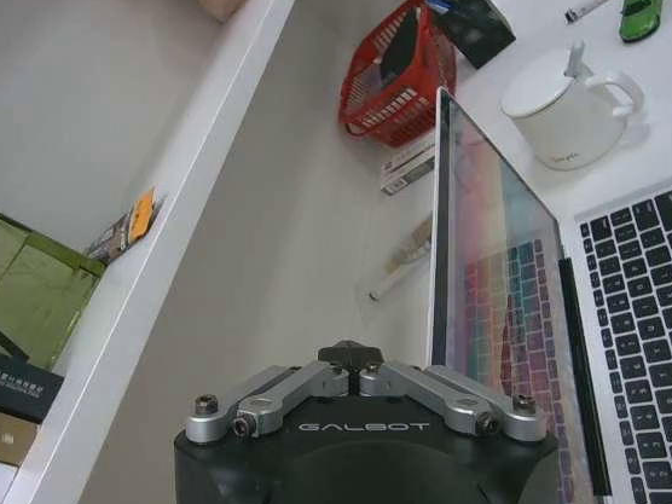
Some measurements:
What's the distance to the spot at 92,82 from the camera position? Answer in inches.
20.7

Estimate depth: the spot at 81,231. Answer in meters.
0.467

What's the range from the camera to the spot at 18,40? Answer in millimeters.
485

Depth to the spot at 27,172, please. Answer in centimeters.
44.9

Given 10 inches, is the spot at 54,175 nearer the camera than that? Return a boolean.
false

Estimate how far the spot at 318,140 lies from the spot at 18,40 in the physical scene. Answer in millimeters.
418

